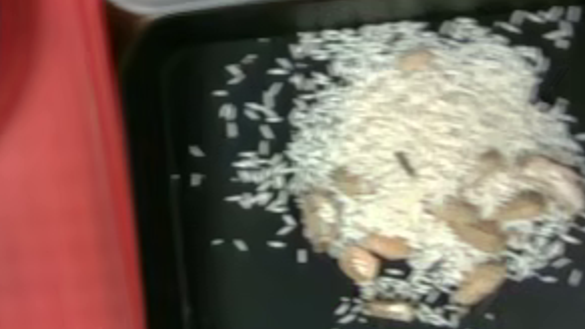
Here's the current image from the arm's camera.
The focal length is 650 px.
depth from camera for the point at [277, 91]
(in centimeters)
29.0

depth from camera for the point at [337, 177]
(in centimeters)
29.2

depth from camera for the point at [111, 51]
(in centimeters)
28.0

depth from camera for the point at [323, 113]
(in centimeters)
29.0

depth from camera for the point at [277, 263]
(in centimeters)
30.0

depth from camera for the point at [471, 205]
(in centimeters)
29.1

